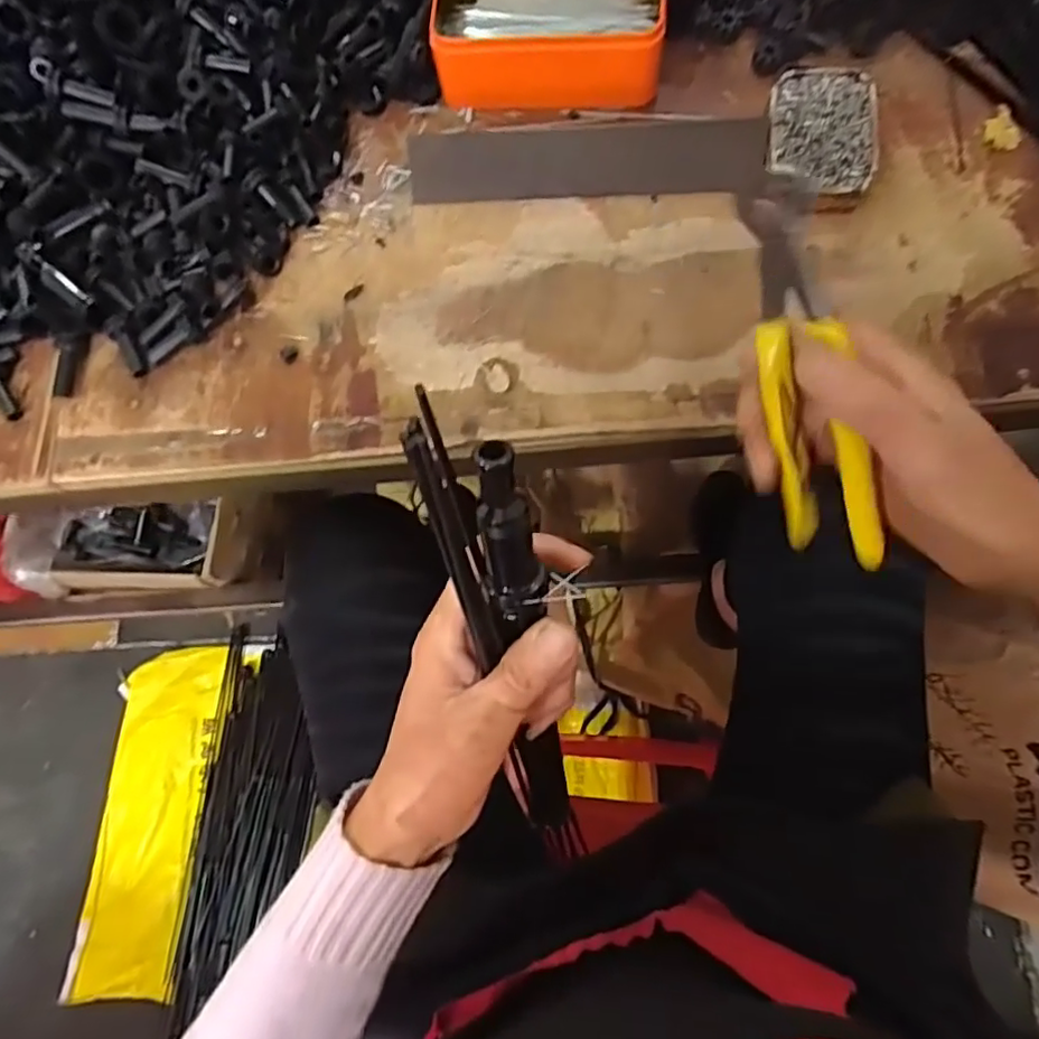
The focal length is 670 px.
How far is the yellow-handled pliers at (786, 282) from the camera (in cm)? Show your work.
Opposite edges: (779, 173), (857, 561)
Physical span across the view ≈ 16.7 cm
Span in the image = √((857 − 779)² + (561 − 173)²) = 396 px
Distance = focal length × physical span ÷ span in the image = 670 × 16.7 ÷ 396 = 28.3 cm
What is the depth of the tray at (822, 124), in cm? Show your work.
Opposite edges: (824, 67), (824, 196)
Physical span across the view ≈ 7.8 cm
Span in the image = 196 − 67 = 129 px
Distance = focal length × physical span ÷ span in the image = 670 × 7.8 ÷ 129 = 40.5 cm
